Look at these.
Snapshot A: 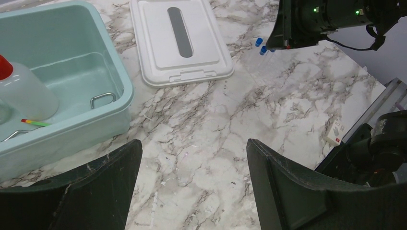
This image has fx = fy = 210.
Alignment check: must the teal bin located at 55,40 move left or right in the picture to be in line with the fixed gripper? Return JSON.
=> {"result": "right"}
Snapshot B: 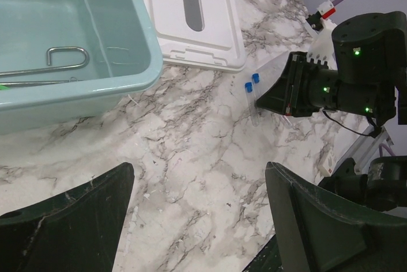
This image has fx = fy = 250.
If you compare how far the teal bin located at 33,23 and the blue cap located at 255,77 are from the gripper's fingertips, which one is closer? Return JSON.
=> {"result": "teal bin"}
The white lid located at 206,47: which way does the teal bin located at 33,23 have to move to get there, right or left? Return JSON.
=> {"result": "right"}
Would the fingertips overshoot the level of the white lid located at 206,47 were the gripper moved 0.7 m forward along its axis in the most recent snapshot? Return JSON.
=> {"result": true}
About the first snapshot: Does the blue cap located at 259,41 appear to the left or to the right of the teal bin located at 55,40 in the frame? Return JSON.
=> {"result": "right"}
